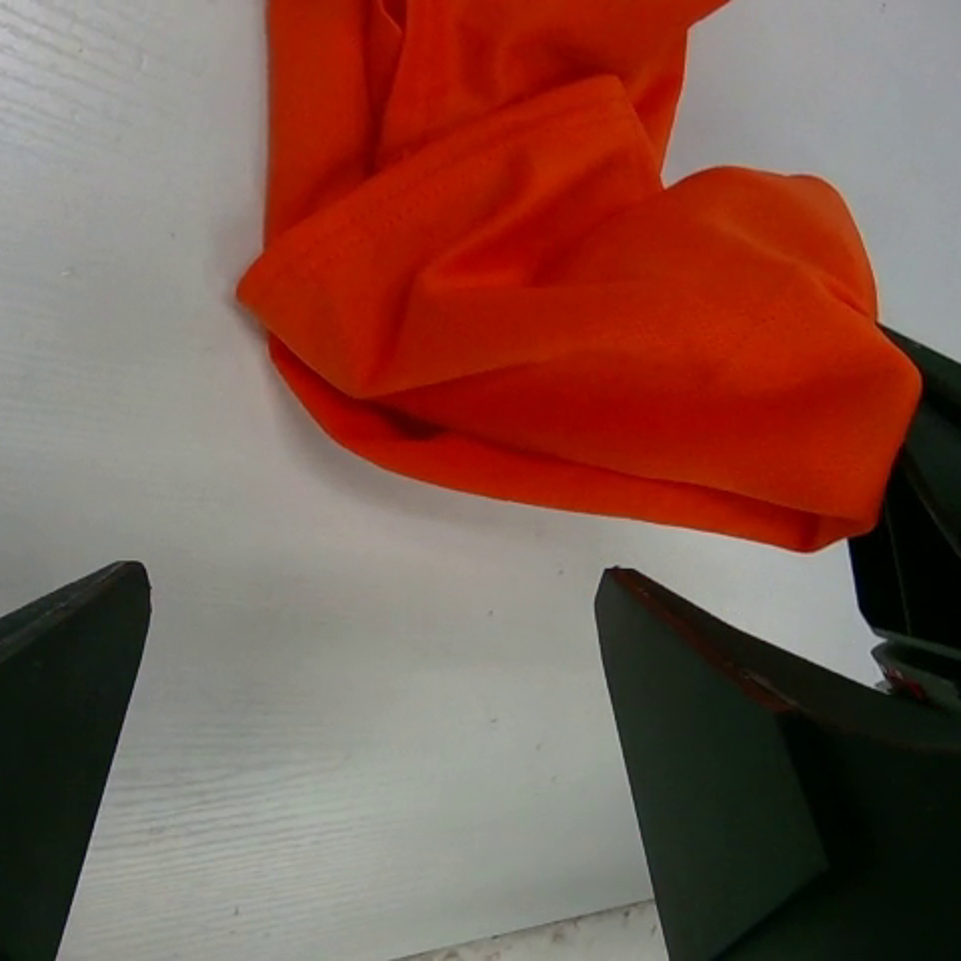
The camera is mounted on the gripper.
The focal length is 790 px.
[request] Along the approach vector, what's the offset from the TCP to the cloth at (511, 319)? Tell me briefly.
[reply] The along-axis distance from the fingertips to the cloth at (511, 319) works out to 7.6 centimeters.
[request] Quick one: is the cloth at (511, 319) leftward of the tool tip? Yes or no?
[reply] No.
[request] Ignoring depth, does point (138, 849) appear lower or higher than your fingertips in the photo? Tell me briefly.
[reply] Point (138, 849) is lower in the photo.
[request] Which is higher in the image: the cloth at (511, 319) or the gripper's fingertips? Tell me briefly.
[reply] The cloth at (511, 319) is higher in the image.
